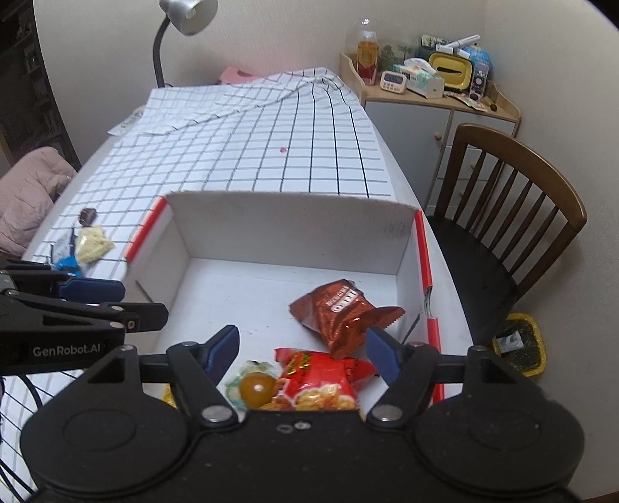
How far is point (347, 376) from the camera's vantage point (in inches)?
8.55

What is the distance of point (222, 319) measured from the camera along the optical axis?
32.1 centimetres

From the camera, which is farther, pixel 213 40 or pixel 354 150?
pixel 213 40

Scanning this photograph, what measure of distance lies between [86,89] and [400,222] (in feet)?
4.47

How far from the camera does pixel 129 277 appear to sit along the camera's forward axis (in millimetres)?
245

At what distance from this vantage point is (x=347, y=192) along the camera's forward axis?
0.46 meters

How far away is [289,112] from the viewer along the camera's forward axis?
27.41 inches

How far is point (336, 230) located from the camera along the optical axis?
0.31m

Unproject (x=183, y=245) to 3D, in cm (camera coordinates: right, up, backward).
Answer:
(-15.8, 2.3, -35.3)

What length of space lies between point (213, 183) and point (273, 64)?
72.5 centimetres

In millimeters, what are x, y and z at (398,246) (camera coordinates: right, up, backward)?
(106, 19, -312)

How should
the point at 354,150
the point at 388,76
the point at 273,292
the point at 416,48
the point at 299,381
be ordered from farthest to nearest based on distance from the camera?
the point at 416,48 → the point at 388,76 → the point at 354,150 → the point at 273,292 → the point at 299,381

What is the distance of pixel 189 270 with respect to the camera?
1.198 feet

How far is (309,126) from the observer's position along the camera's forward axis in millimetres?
630

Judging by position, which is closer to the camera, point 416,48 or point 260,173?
point 260,173

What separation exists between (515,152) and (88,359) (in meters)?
0.90

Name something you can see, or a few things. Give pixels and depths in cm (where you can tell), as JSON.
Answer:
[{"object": "round amber sweet", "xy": [257, 387], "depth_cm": 24.4}, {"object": "desk lamp", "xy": [191, 14]}, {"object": "cabinet", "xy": [433, 112], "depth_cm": 74.4}, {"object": "wooden chair", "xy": [515, 217], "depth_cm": 68.7}, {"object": "red snack bag", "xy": [317, 379], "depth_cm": 21.1}, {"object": "cream packet", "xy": [93, 242], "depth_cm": 37.2}]

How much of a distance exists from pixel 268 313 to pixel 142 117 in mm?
847
